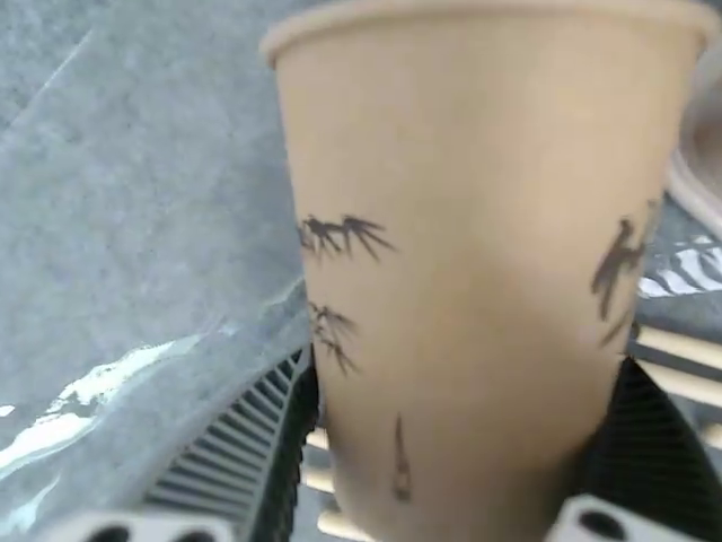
**Is it the cup near <474, 226> or point <386, 495> that's closer to the camera? Tell me briefly.**
The cup near <474, 226>, I think.

**Any idea how far the cup near <474, 226> is from point <386, 495> in cm? Tell me briefly.**
~5.5 cm

**Determine the distance from point <580, 421> to point <381, 508>. Answer in cm. Tell me briefly.**
About 4.0 cm.

**Say how far point <589, 393> is from point <570, 294>. Answer in cm. Tell me briefly.**
They're about 2.1 cm apart.

**What's the extra depth of point <14, 18> beyond point <570, 294> in cm? Tell me briefly.**
Point <14, 18> is farther by 8.3 cm.

**Estimate depth: point <340, 262>. Answer in cm. Tell me briefly.**
That's 8.4 cm.

**In this picture, how far from the camera is point <580, 421> in cm? Tell me briefly.**
About 8.7 cm.

